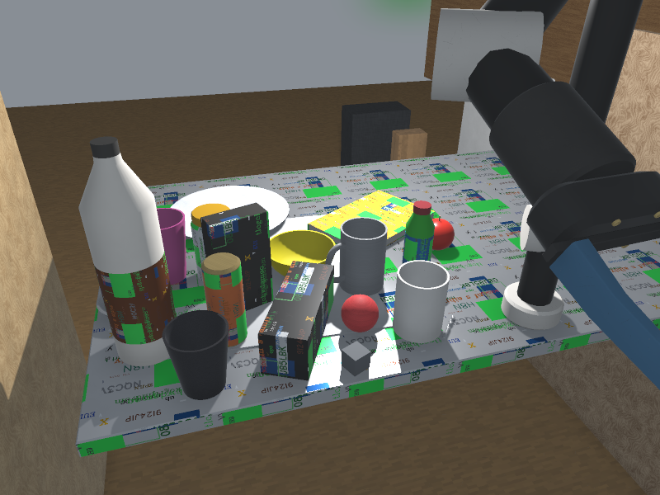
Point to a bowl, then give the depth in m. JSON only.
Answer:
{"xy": [299, 248], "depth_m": 0.955}

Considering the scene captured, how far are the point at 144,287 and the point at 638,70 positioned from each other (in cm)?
127.9

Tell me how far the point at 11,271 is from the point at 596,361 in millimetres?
1557

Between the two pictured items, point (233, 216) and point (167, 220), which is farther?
point (167, 220)

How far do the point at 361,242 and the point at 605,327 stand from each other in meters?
0.539

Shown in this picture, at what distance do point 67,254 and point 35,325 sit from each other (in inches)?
62.67

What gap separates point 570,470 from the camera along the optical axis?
1.510m

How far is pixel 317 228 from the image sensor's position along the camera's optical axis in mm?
1031

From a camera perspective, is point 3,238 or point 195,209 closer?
point 195,209

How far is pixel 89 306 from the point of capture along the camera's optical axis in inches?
84.99

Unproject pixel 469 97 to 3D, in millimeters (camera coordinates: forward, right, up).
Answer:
(402, 108, 117)

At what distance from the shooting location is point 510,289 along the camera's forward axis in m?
0.826

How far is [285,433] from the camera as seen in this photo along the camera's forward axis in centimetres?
161.4

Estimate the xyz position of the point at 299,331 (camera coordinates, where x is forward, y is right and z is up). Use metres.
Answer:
(0.673, -0.040, -0.109)

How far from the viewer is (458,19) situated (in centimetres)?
38.2

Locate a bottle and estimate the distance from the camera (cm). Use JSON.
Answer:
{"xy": [419, 233], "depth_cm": 87.0}

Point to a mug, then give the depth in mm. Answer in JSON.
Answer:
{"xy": [420, 303], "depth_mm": 725}

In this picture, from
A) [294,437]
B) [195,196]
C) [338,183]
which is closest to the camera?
[195,196]

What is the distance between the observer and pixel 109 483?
146.1 centimetres

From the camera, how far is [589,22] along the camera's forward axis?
588 mm
